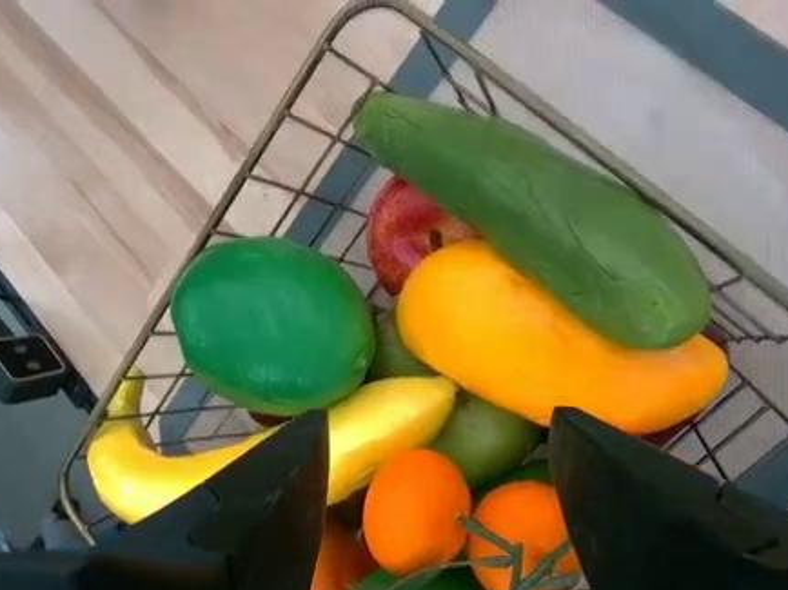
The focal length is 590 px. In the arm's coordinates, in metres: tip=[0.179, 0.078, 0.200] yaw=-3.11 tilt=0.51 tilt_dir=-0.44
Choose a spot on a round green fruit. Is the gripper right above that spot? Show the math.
Round green fruit: pixel (267, 307)
Going straight down, the gripper lands at: (541, 353)
Offset right in the image ≈ -0.096 m
Offset up in the image ≈ 0.012 m
Image right, in the arm's axes = (cos(yaw), sin(yaw)) = (cos(-3.11), sin(-3.11)) = (-1.000, -0.032)
Image up, in the arm's axes = (-sin(yaw), cos(yaw)) = (0.032, -1.000)
Move = offset right × image right + offset up × image up = -0.096 × (-1.000, -0.032) + 0.012 × (0.032, -1.000) = (0.096, -0.009) m
New position = tip + move = (0.179, 0.078) + (0.096, -0.009) = (0.275, 0.069) m
Distance to move = √(0.096² + (-0.009)²) = 0.096 m
Lined up (within 0.02 m)? 0.096 ≥ 0.02, so no
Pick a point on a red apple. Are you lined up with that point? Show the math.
Red apple: pixel (413, 227)
Going straight down, the gripper lands at: (541, 353)
Offset right in the image ≈ -0.067 m
Offset up in the image ≈ 0.043 m
Image right, in the arm's axes = (cos(yaw), sin(yaw)) = (cos(-3.11), sin(-3.11)) = (-1.000, -0.032)
Image up, in the arm's axes = (-sin(yaw), cos(yaw)) = (0.032, -1.000)
Move = offset right × image right + offset up × image up = -0.067 × (-1.000, -0.032) + 0.043 × (0.032, -1.000) = (0.068, -0.041) m
New position = tip + move = (0.179, 0.078) + (0.068, -0.041) = (0.247, 0.037) m
Distance to move = √(0.068² + (-0.041)²) = 0.079 m
Lined up (within 0.02 m)? 0.079 ≥ 0.02, so no
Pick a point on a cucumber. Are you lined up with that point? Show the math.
Cucumber: pixel (563, 220)
Going straight down, the gripper lands at: (541, 353)
Offset right in the image ≈ 0.007 m
Offset up in the image ≈ 0.042 m
Image right, in the arm's axes = (cos(yaw), sin(yaw)) = (cos(-3.11), sin(-3.11)) = (-1.000, -0.032)
Image up, in the arm's axes = (-sin(yaw), cos(yaw)) = (0.032, -1.000)
Move = offset right × image right + offset up × image up = 0.007 × (-1.000, -0.032) + 0.042 × (0.032, -1.000) = (-0.006, -0.042) m
New position = tip + move = (0.179, 0.078) + (-0.006, -0.042) = (0.173, 0.036) m
Distance to move = √((-0.006)² + (-0.042)²) = 0.042 m
Lined up (within 0.02 m)? 0.042 ≥ 0.02, so no
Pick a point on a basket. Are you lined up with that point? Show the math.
Basket: pixel (748, 316)
Going straight down, the gripper lands at: (541, 353)
Offset right in the image ≈ 0.069 m
Offset up in the image ≈ 0.005 m
Image right, in the arm's axes = (cos(yaw), sin(yaw)) = (cos(-3.11), sin(-3.11)) = (-1.000, -0.032)
Image up, in the arm's axes = (-sin(yaw), cos(yaw)) = (0.032, -1.000)
Move = offset right × image right + offset up × image up = 0.069 × (-1.000, -0.032) + 0.005 × (0.032, -1.000) = (-0.069, -0.007) m
New position = tip + move = (0.179, 0.078) + (-0.069, -0.007) = (0.110, 0.071) m
Distance to move = √((-0.069)² + (-0.007)²) = 0.069 m
Lined up (within 0.02 m)? 0.069 ≥ 0.02, so no
